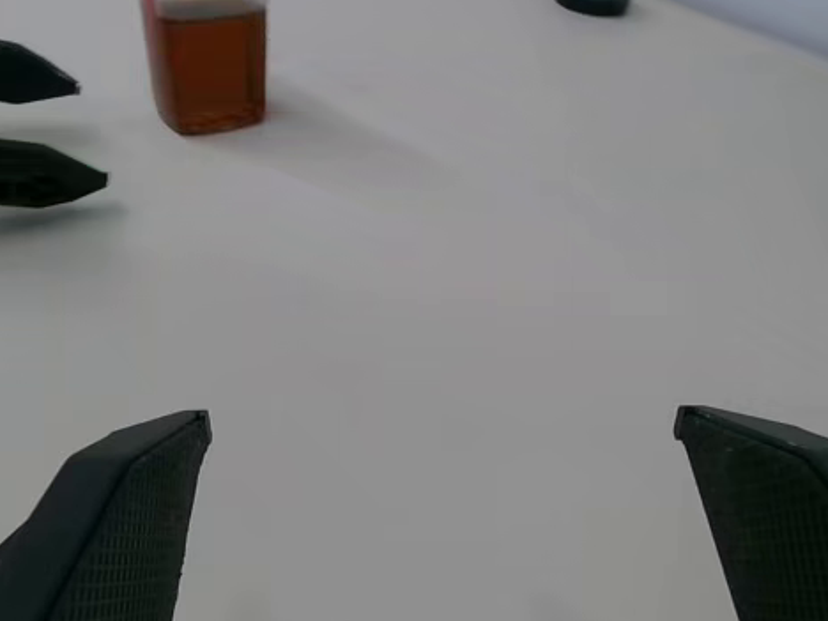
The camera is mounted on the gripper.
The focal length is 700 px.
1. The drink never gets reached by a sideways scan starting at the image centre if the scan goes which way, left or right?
Right.
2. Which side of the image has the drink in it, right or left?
Left.
